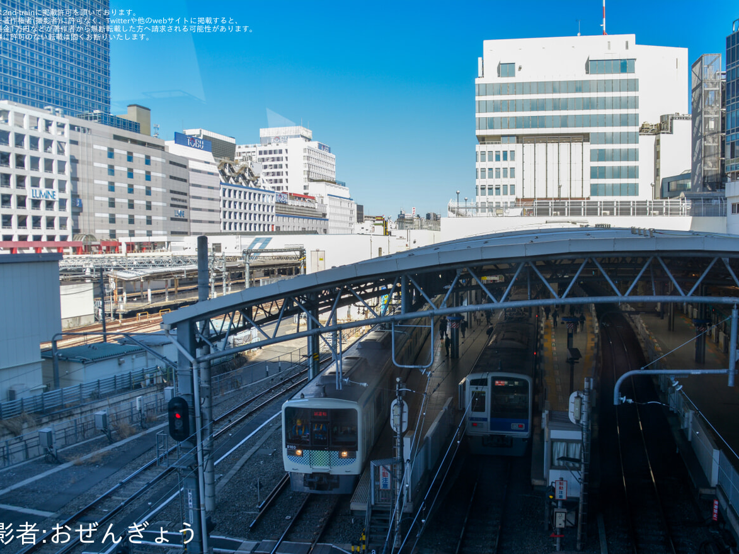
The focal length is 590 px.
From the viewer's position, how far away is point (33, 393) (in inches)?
626

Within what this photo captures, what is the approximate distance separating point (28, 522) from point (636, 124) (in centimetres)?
4006

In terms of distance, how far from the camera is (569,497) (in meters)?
10.1

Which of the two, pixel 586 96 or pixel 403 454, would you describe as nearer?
pixel 403 454

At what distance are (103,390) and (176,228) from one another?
3972 centimetres

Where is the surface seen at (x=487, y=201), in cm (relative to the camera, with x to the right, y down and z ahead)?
(818, -522, 4055)

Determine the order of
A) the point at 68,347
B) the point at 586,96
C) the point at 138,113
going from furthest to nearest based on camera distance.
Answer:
1. the point at 138,113
2. the point at 586,96
3. the point at 68,347

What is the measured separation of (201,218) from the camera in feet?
198

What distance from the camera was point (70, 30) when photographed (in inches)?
2965

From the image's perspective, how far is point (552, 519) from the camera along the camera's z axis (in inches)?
401

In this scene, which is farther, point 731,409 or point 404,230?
point 404,230

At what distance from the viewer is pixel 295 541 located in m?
9.84

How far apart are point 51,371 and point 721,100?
46.8m

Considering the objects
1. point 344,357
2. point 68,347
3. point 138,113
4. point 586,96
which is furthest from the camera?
point 138,113

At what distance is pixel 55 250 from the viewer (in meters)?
41.0

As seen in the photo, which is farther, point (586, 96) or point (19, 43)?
point (19, 43)

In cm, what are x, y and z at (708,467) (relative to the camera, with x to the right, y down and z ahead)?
(646, 363, 1111)

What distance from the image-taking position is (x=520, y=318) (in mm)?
19553

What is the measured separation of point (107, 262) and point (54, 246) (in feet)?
34.1

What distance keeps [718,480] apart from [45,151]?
132ft

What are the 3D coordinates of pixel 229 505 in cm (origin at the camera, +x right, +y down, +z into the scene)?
(-269, 438, 1122)

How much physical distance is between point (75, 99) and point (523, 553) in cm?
8203

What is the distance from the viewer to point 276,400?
18.7m
